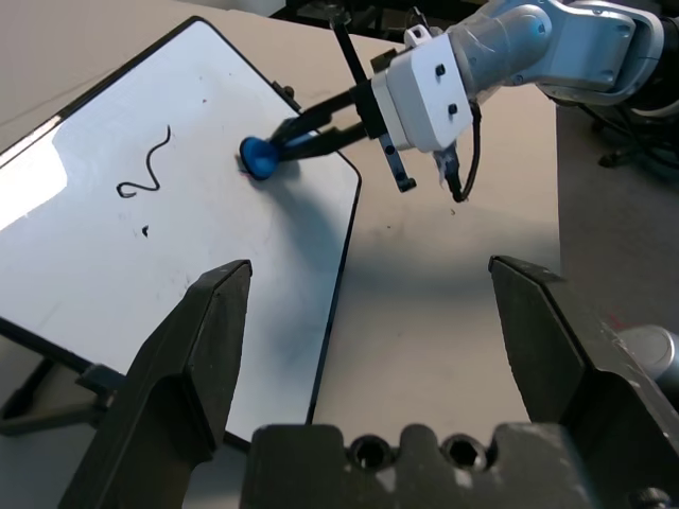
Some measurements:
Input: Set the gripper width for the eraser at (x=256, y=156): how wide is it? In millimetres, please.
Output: 14 mm.
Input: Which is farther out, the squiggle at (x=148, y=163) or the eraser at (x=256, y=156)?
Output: The eraser.
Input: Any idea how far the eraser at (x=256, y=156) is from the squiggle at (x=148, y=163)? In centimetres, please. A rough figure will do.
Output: 4 cm.
